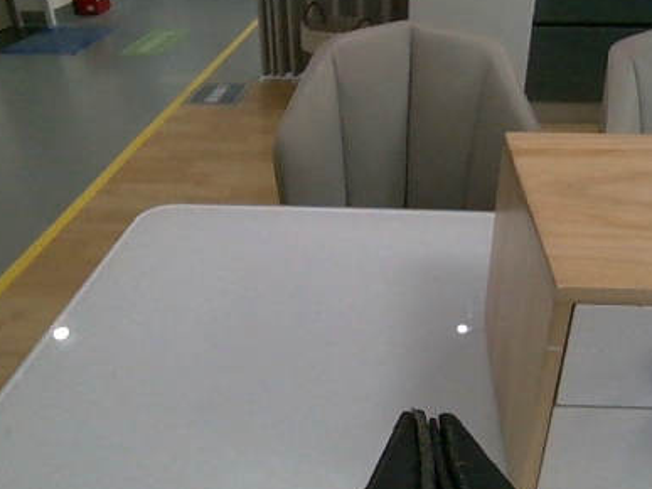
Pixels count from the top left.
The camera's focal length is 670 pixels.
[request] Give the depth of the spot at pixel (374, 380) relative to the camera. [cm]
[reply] 64.6
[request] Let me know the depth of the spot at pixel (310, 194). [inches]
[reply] 41.8
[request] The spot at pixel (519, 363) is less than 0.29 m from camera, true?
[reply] no
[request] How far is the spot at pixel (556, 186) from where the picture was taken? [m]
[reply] 0.506
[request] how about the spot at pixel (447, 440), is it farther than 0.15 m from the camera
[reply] no
